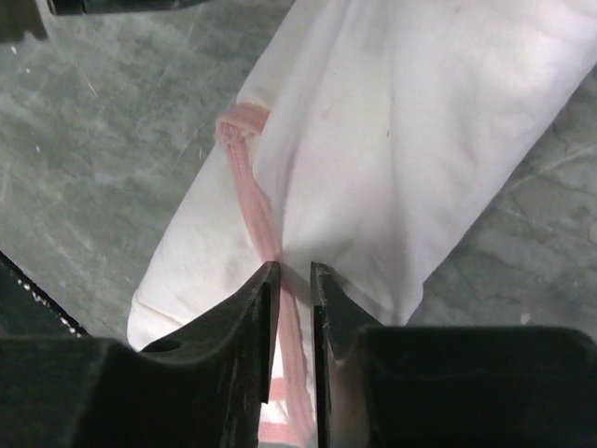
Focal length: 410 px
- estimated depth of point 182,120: 6.3in
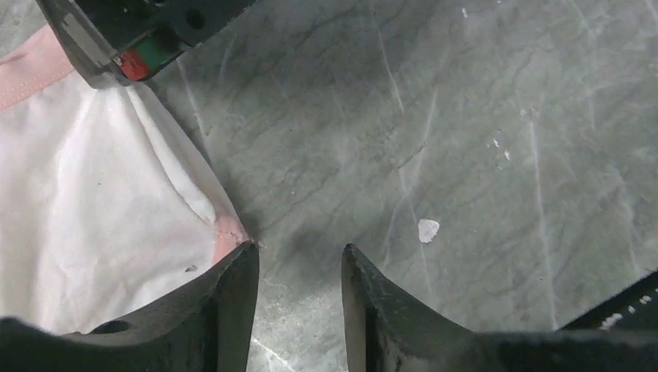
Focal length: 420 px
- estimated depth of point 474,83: 6.5in
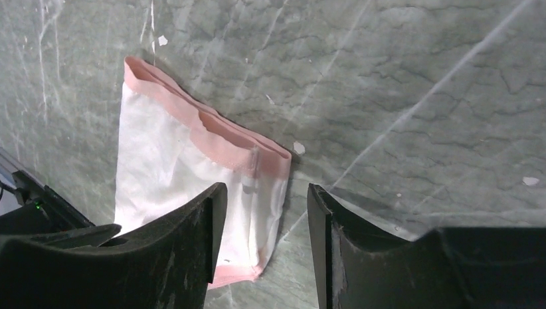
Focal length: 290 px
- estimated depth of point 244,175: 6.4in
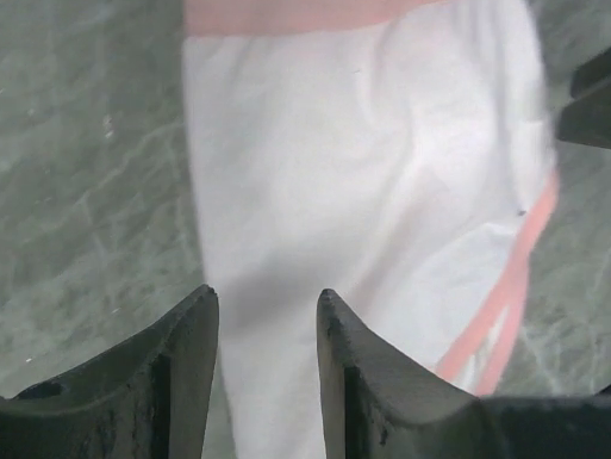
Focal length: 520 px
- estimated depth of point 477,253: 8.8in
